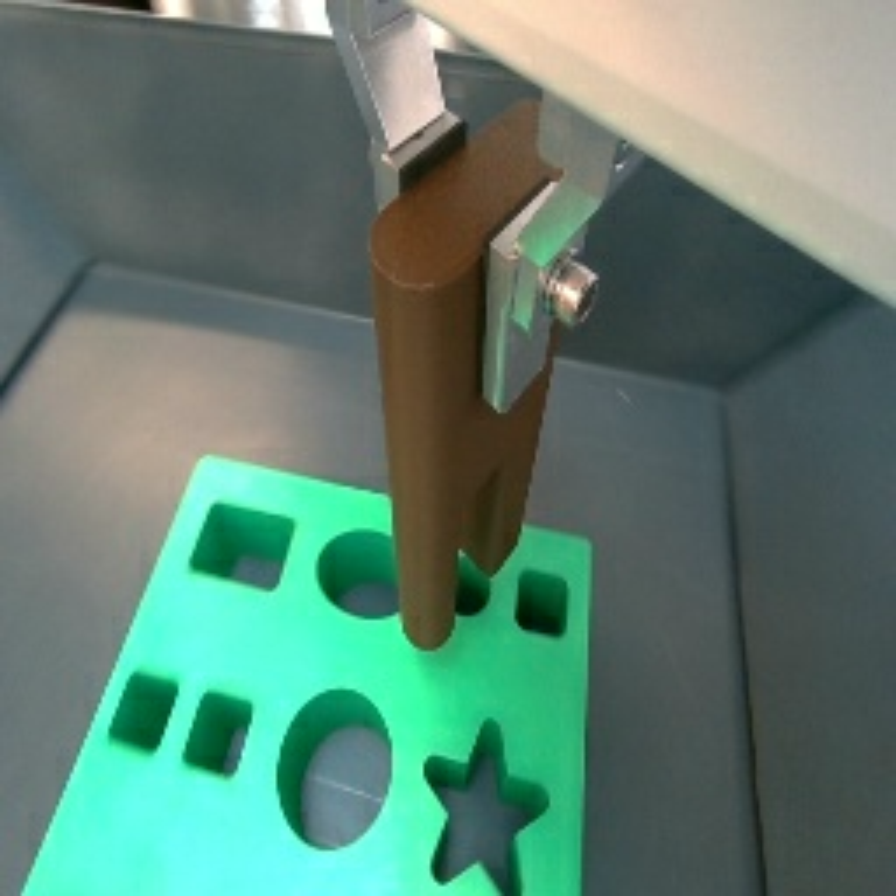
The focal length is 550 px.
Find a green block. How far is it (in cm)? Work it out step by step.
Pixel: (239, 631)
Edge pixels: (113, 676), (585, 692)
Size in the image = sqrt((585 - 113)^2 + (692 - 676)^2) = 472 px
Actual size: about 23.3 cm
Depth = focal length * actual size / size in the image = 550 * 23.3 / 472 = 27.2 cm
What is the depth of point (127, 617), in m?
0.336
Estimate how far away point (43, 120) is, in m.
0.414
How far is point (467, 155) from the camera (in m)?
0.131
